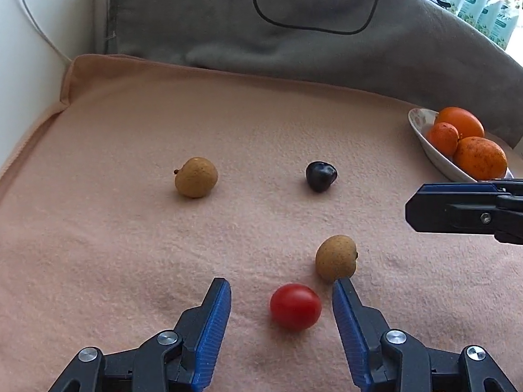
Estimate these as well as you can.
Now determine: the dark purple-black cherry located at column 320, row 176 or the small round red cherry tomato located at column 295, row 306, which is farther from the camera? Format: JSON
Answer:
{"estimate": "dark purple-black cherry"}
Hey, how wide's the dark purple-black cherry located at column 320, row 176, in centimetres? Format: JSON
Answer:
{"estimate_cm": 2.4}
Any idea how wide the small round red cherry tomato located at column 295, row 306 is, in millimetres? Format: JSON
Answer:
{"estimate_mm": 26}
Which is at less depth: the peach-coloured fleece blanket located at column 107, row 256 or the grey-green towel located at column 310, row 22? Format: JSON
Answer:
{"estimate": "peach-coloured fleece blanket"}
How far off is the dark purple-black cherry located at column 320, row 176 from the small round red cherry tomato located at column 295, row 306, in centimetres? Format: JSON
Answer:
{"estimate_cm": 11.4}
